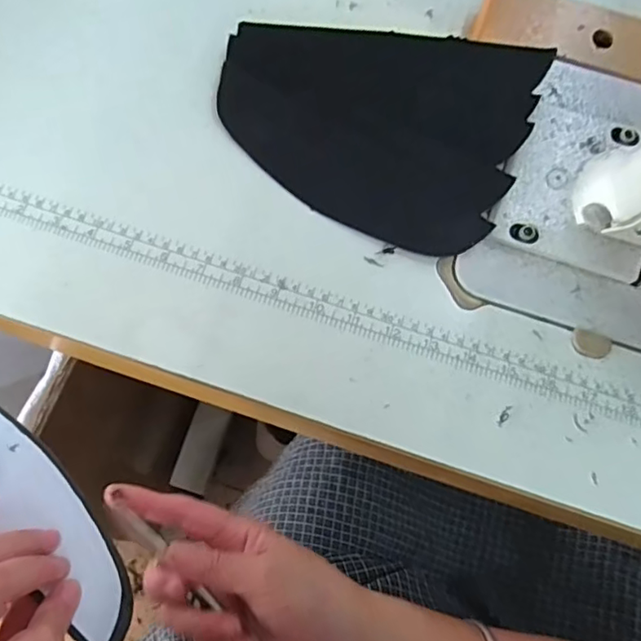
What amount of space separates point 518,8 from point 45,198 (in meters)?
0.358

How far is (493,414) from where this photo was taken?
365mm

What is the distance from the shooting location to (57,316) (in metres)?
0.351

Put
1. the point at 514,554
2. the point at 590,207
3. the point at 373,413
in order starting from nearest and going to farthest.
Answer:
the point at 373,413, the point at 590,207, the point at 514,554

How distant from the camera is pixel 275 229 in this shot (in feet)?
1.282

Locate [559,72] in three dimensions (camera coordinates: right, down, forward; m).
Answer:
(0.159, -0.166, 0.429)

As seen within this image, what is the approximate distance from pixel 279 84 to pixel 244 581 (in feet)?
1.062

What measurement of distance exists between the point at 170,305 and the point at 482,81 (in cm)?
25.6

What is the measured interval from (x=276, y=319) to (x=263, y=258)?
0.138 feet

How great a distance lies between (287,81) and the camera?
417mm

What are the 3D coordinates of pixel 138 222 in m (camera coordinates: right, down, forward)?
(-0.121, -0.064, 0.380)

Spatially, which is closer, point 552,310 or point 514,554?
point 552,310

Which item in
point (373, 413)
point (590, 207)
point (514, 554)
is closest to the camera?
point (373, 413)

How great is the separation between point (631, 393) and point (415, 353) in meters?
0.136

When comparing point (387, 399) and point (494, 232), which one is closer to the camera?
point (387, 399)

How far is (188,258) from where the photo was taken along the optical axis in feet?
1.235

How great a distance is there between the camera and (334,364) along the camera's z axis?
365 mm

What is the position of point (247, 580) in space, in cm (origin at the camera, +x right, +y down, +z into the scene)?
(-3.9, 13.8, 29.6)

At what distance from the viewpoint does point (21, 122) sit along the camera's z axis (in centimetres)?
39.4

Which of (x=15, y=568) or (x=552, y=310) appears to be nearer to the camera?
(x=15, y=568)

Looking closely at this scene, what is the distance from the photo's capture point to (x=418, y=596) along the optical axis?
0.433 metres

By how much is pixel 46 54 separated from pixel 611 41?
0.397 metres

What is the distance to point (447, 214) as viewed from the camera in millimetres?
399
